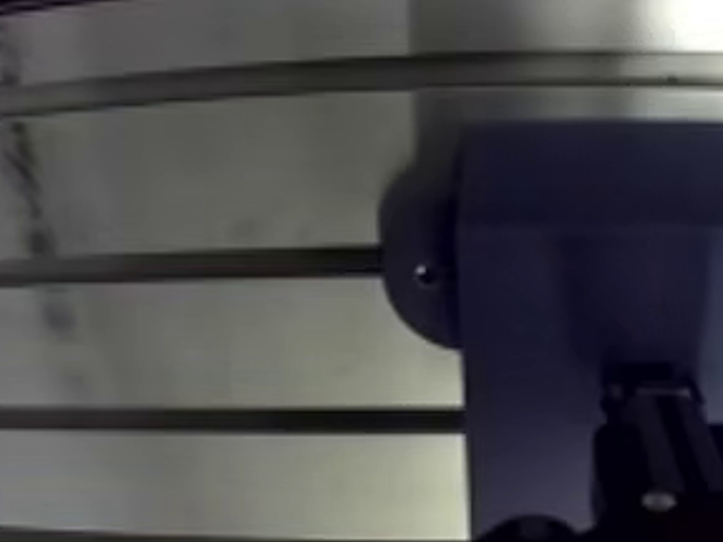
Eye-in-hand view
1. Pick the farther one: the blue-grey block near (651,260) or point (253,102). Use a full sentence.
Of the blue-grey block near (651,260) and point (253,102), the more distant from the viewpoint is point (253,102).
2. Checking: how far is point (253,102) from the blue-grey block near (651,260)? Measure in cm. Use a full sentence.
distance from point (253,102) to the blue-grey block near (651,260) is roughly 11.4 cm
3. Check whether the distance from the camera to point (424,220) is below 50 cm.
Yep.
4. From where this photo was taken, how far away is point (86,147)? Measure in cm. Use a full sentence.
Measured from the camera, point (86,147) is 25.1 cm away.
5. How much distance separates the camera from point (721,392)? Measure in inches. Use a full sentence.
Point (721,392) appears at a camera distance of 7.0 in.
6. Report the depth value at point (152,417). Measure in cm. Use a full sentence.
The depth of point (152,417) is 29.1 cm.
